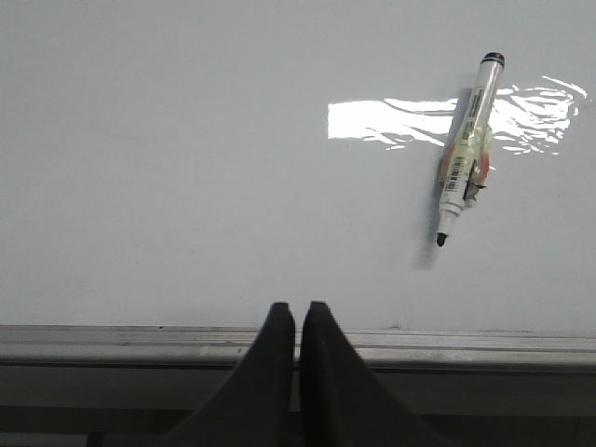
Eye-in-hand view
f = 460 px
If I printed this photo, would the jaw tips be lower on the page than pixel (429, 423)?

No.

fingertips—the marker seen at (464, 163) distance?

Close to 205 millimeters.

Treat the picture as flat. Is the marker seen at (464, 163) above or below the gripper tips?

The marker seen at (464, 163) appears above the gripper tips in the picture.

